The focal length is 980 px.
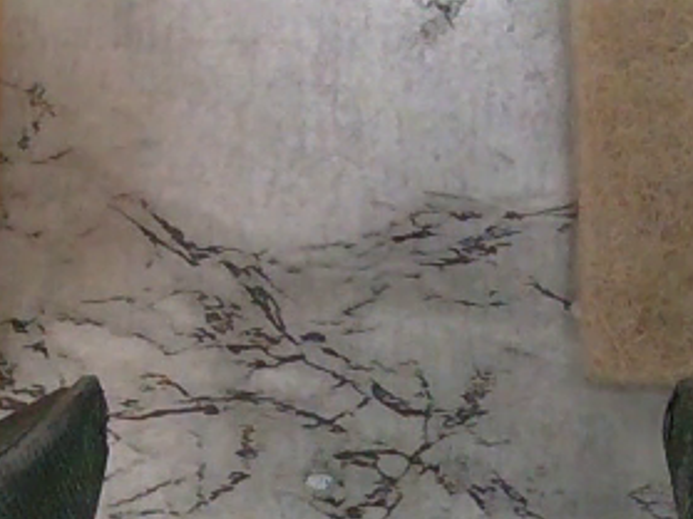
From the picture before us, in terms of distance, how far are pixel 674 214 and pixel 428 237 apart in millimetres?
45

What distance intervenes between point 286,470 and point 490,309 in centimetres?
4.7

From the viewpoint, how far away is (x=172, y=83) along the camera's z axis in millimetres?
195

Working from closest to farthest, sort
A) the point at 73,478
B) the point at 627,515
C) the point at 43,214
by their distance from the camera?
the point at 73,478, the point at 627,515, the point at 43,214

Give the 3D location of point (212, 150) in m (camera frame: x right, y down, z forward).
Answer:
(-0.026, -0.021, 0.191)

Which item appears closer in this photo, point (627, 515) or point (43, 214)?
point (627, 515)

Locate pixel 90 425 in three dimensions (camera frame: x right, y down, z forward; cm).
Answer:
(-3.8, 2.5, 14.6)

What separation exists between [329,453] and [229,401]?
0.02m

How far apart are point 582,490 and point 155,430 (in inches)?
3.05

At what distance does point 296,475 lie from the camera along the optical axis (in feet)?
0.57

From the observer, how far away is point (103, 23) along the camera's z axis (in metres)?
0.20

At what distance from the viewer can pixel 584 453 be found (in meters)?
0.17

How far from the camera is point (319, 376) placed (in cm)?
17.8

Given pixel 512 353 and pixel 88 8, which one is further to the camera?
pixel 88 8

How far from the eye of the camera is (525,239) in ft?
0.60

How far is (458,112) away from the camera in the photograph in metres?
0.19

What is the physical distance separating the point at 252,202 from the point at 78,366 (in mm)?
44

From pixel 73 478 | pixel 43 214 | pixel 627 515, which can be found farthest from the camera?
pixel 43 214

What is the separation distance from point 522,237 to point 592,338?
0.02m

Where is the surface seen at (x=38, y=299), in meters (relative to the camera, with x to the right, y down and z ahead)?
(-0.057, 0.008, 0.185)

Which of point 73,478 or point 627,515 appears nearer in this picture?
point 73,478

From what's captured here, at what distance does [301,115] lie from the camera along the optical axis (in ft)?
0.63

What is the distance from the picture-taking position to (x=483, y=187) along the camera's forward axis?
0.19m
